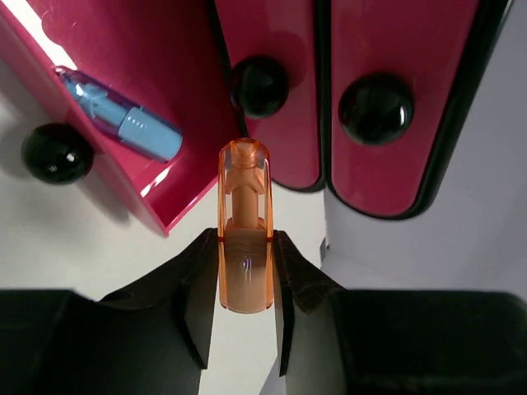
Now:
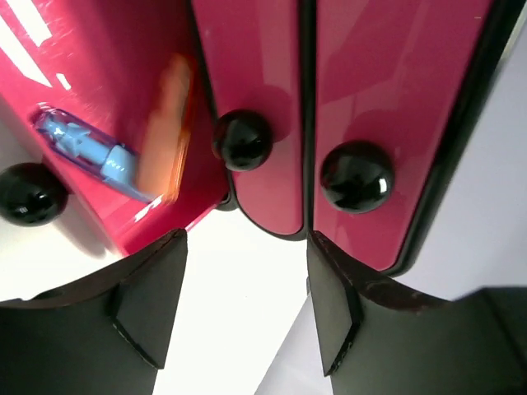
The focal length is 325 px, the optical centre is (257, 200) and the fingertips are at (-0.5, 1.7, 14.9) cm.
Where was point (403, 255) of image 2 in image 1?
[422, 192]
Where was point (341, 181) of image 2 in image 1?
[361, 114]
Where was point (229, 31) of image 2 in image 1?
out of view
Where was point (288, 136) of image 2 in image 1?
[304, 80]
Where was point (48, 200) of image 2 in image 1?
[76, 159]
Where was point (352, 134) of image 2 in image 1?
[368, 67]
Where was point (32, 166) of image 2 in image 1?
[57, 126]
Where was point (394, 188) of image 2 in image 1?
[413, 120]
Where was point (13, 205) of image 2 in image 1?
[44, 164]
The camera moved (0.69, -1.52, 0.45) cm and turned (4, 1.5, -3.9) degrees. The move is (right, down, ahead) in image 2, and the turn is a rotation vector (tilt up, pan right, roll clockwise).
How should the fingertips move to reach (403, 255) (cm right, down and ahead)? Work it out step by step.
In image 1: (422, 192)
Lens distortion: small
With the camera's turn undone = (422, 192) rotated by (-4, -1.5, 3.9) degrees = (411, 225)
Shift in y = 225 − 255 = -30 px
Pixels from centre = 225 − 200 = 25 px
Depth = (focal length × move down − pixels from centre × move ahead) / shift = (325 × (-1.52) − 25 × 0.45) / (-30) = (-494 − 11.25) / (-30) = -505.25 / (-30) = 16.8 cm
Right of the camera = (x − centre x) × depth / focal length = (403 − 257) × 16.8 / 325 = 7.5 cm
Down from the camera = (y − centre y) × depth / focal length = (255 − 200) × 16.8 / 325 = 2.8 cm
Offset = (right, down, depth) − fingertips = (7.5, 2.8, 16.8) − (-0.5, 1.7, 14.9) = (8.0, 1.1, 1.9) cm
Between the fingers? no
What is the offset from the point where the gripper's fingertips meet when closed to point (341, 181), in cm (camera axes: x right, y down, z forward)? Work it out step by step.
In image 1: (361, 114)
Lens distortion: small
With the camera's turn undone = (361, 114) rotated by (-4, -1.5, 3.9) degrees = (355, 145)
Shift in y = 145 − 181 = -36 px
Pixels from centre = 145 − 200 = -55 px
Depth = (focal length × move down − pixels from centre × move ahead) / shift = (325 × (-1.52) − (-55) × 0.45) / (-36) = (-494 − (-24.75)) / (-36) = -469.25 / (-36) = 13.0 cm
Right of the camera = (x − centre x) × depth / focal length = (341 − 257) × 13.0 / 325 = 3.4 cm
Down from the camera = (y − centre y) × depth / focal length = (181 − 200) × 13.0 / 325 = -0.8 cm
Offset = (right, down, depth) − fingertips = (3.4, -0.8, 13.0) − (-0.5, 1.7, 14.9) = (3.9, -2.5, -1.9) cm
Between the fingers? no
